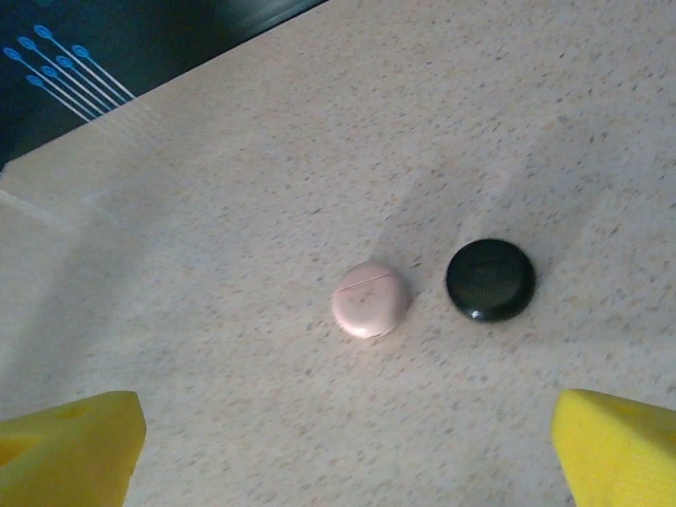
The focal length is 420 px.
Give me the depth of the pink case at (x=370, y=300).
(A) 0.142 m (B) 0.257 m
B
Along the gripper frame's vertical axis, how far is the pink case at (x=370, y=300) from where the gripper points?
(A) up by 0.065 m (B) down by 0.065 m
B
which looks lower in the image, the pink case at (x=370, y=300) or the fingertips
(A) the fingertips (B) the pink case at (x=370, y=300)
A
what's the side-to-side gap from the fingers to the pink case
Right by 0.017 m
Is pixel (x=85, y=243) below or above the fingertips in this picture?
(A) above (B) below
A
